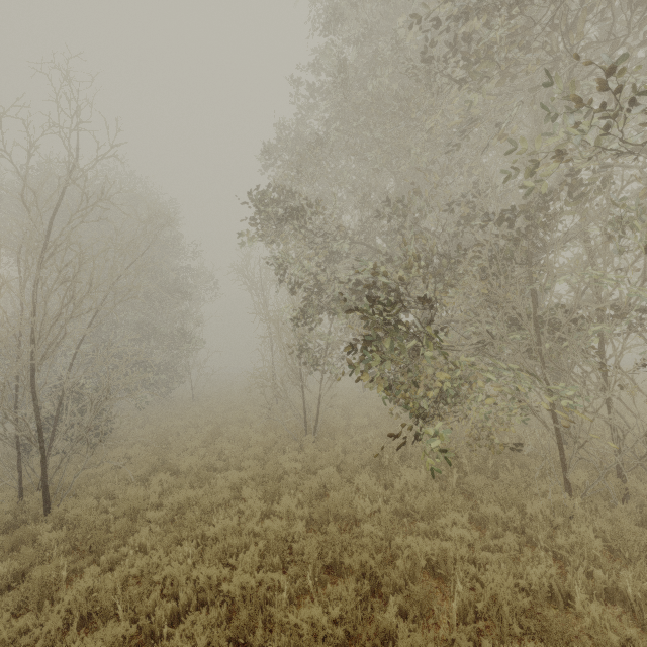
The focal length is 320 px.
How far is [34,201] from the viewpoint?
885cm

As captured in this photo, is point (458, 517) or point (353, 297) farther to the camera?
point (353, 297)

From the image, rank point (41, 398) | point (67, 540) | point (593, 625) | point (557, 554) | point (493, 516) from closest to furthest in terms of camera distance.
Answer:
point (593, 625) < point (557, 554) < point (493, 516) < point (67, 540) < point (41, 398)

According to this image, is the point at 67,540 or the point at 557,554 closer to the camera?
the point at 557,554

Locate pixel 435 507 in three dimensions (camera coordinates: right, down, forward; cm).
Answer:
(213, 352, 618)

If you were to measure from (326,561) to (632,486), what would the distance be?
6.10 meters

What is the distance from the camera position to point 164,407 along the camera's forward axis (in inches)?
815

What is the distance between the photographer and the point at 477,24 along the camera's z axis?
4.69 metres

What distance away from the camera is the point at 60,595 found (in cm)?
519

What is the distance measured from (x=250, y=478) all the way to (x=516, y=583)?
610 cm

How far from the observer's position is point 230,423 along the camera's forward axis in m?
15.1

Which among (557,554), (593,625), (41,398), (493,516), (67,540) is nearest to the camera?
(593,625)

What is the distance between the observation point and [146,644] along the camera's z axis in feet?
14.0

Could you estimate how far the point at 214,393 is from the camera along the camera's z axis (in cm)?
2419

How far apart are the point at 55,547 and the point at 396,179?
42.5 feet

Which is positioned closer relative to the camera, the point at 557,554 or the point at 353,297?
the point at 557,554

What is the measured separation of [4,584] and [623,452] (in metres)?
10.9

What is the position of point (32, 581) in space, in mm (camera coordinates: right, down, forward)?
(-4682, 4161, 5211)

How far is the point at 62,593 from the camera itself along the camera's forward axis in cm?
494

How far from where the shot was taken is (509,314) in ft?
21.5

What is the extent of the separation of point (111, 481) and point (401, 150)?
13.0 metres

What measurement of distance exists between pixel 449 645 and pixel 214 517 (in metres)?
4.98

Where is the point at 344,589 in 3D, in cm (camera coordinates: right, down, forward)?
(27, 345, 419)
